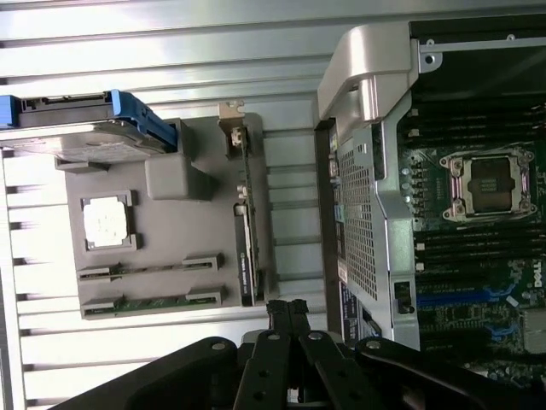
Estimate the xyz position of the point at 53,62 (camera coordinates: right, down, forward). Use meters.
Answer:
(-0.242, -0.162, 0.367)

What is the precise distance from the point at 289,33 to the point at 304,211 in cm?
19.5

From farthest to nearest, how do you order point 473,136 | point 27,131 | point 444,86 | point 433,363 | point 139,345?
point 139,345 > point 473,136 > point 444,86 > point 27,131 > point 433,363

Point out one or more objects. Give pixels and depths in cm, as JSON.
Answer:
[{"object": "upright expansion card", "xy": [244, 231], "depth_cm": 29.0}]

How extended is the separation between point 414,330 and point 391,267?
4.2 centimetres

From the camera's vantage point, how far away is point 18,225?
0.373 m

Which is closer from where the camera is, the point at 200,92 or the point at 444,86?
the point at 444,86

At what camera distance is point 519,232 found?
1.160 feet

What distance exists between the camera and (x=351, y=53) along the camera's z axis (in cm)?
20.6

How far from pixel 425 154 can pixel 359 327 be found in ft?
0.643

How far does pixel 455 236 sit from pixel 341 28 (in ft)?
0.836

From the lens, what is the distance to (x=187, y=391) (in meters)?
0.089

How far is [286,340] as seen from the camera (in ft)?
0.349

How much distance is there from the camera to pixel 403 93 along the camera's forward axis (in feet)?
0.671

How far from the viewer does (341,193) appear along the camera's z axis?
12.44 inches

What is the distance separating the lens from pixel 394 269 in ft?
0.669

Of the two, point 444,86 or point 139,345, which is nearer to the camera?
point 444,86

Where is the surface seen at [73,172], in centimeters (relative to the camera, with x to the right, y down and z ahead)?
(-20.6, -3.9, 34.7)
